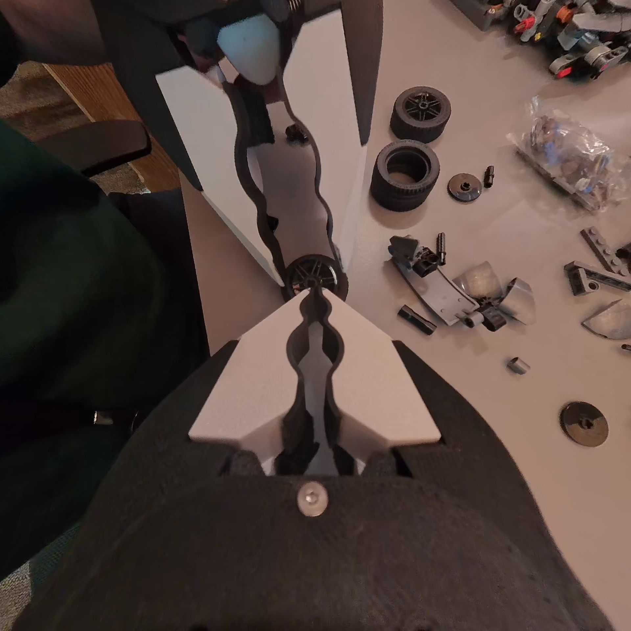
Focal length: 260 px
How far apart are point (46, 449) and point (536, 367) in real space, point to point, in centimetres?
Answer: Approximately 30.4 cm.
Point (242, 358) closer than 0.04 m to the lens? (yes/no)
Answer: no
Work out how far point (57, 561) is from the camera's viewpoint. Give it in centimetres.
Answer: 27.8 cm or so.
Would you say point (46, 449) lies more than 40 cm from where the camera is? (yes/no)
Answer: no
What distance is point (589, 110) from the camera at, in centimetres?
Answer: About 21.2 cm.
